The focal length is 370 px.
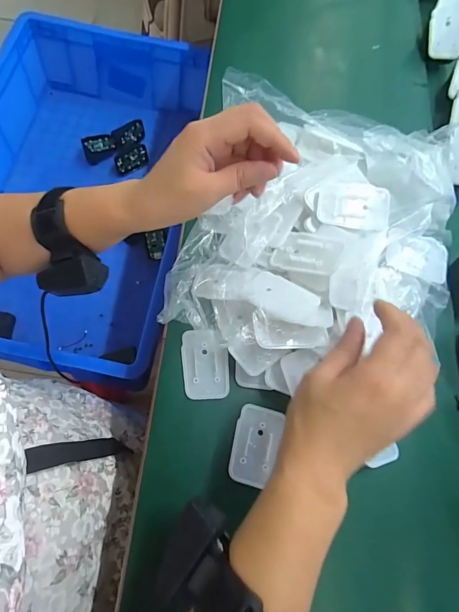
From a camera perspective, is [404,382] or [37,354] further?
[37,354]

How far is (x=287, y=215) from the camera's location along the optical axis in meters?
0.400

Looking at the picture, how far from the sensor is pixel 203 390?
353 millimetres

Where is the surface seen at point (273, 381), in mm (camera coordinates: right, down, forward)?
(39, 75, 360)

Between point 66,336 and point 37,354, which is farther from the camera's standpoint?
point 66,336

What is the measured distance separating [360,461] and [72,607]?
281 millimetres

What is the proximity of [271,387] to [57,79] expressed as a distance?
79.3 centimetres

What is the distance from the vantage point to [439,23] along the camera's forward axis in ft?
1.832

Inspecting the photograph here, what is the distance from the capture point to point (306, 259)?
376 mm

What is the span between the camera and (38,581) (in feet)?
0.885

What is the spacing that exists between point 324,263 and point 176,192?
0.532 ft

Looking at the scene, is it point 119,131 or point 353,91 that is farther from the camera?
point 119,131

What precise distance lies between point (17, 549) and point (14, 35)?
2.640ft

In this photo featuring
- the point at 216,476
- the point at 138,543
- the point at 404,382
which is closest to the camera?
the point at 404,382

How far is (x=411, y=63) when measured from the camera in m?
0.595

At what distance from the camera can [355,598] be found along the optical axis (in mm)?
325

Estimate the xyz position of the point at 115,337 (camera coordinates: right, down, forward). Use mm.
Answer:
(-199, 57, 608)

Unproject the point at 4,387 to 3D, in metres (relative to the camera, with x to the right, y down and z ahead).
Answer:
(-0.160, 0.058, 0.239)

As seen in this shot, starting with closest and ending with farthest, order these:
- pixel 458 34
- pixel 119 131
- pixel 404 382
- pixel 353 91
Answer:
pixel 404 382
pixel 458 34
pixel 353 91
pixel 119 131

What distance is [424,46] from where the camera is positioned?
22.63 inches

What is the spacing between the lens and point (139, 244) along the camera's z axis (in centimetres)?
67.1

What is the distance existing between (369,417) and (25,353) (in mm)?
404

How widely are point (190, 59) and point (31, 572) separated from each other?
814mm
